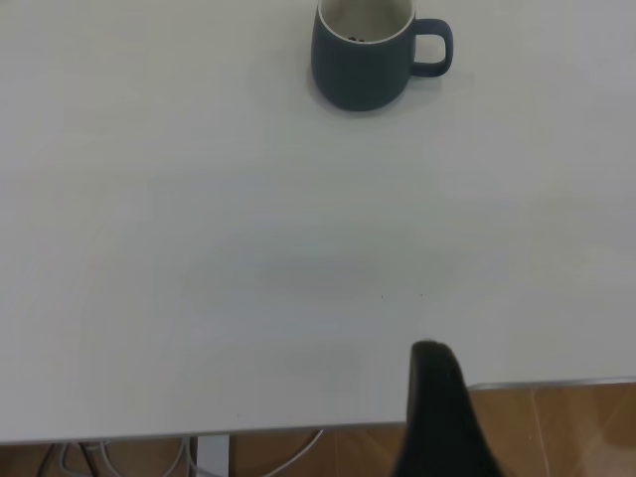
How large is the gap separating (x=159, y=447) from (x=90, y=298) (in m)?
0.878

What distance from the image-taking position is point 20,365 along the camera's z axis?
0.465m

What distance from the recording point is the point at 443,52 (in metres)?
0.596

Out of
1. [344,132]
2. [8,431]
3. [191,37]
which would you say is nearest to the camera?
[8,431]

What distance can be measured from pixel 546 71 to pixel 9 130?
50.0 cm

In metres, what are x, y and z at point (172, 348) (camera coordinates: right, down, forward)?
(-0.117, 0.079, 0.471)

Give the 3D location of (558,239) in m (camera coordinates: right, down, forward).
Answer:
(0.195, -0.005, 0.511)

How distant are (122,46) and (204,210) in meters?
0.202

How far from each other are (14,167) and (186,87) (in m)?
0.167

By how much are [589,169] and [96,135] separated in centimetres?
43.9

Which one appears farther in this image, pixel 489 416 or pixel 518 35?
pixel 489 416

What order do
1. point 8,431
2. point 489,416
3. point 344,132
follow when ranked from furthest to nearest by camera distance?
point 489,416
point 344,132
point 8,431

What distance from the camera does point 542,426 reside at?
135.2cm

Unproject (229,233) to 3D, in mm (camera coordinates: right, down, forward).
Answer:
(-81, -11, 512)

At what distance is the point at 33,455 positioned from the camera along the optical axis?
126.1 cm

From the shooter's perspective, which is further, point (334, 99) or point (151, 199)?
point (334, 99)

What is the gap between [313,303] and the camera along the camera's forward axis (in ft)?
1.596

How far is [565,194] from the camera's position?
530mm

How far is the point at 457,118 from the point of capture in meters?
0.563

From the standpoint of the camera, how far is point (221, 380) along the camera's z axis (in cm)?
46.1

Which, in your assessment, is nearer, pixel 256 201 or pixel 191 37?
pixel 256 201

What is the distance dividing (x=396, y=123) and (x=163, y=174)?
21.4cm

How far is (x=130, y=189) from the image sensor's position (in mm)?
529
